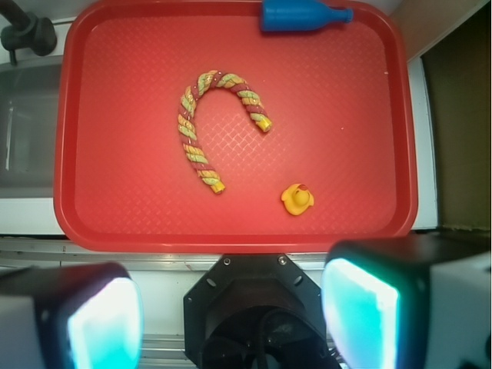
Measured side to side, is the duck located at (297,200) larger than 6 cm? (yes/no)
no
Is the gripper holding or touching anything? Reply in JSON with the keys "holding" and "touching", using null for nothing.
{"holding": null, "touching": null}
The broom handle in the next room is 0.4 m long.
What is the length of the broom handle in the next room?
0.4 m
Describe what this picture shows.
A red tray seen from above holds a curved, twisted rope-like toy in red, yellow and pale green, a small yellow rubber duck and a blue bottle-shaped object at its top edge, with a dark gripper at the bottom of the view.
